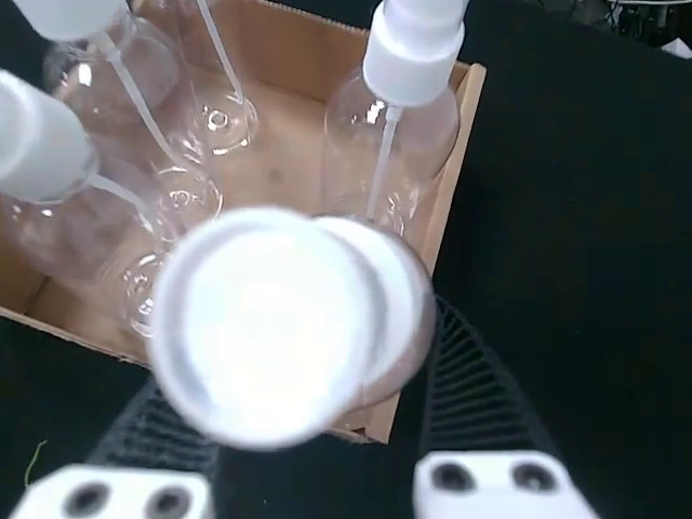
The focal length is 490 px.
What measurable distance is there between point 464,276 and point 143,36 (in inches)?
6.09

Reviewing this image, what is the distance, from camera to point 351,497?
7.22 inches

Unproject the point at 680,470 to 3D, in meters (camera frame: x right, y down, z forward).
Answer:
(0.135, 0.086, 0.193)

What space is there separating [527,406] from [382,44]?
0.09 metres

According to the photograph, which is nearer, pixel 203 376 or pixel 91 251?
pixel 203 376

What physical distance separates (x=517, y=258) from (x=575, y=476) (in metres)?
0.09

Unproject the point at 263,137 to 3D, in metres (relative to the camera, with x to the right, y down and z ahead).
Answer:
(-0.037, -0.056, 0.238)

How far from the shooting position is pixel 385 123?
0.14m

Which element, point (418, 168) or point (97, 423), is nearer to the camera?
point (418, 168)

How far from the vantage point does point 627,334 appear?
0.21 metres

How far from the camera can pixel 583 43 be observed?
0.27 metres

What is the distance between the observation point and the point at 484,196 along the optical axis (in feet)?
0.77

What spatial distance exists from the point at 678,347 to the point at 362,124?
172 millimetres

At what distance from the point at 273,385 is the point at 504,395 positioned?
0.05 metres

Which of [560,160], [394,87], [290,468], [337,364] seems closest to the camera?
[337,364]

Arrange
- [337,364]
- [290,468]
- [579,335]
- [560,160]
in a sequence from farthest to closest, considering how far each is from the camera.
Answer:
1. [560,160]
2. [579,335]
3. [290,468]
4. [337,364]

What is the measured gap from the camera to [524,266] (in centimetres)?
22.2

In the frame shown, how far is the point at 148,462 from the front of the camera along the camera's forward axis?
8.2 cm

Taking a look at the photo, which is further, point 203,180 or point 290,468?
point 203,180

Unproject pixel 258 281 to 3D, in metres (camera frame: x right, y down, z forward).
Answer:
(-0.011, 0.004, 0.069)

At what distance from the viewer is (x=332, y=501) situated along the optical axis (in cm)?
18.3

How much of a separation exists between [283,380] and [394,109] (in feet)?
0.30

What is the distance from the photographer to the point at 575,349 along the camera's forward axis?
0.21 meters
